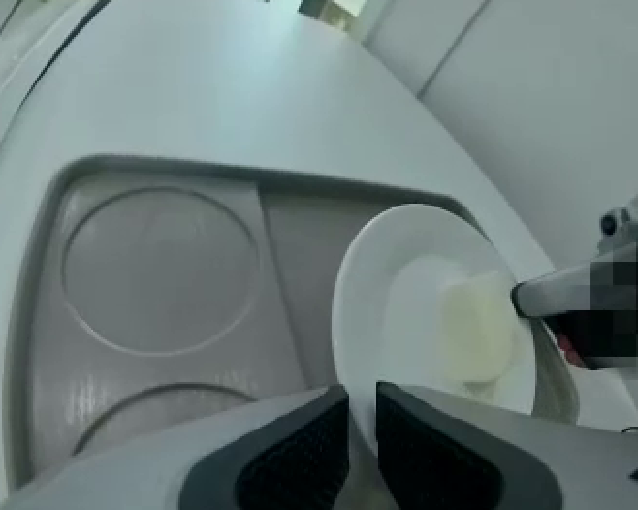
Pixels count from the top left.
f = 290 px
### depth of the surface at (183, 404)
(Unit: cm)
11.4 cm

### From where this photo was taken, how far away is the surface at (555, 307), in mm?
150 mm

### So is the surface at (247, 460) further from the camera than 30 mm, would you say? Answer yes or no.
Yes

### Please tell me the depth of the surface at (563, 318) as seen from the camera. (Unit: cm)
15.7 cm

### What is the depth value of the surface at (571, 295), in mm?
140 mm

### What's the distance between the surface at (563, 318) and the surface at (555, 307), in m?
0.020 m

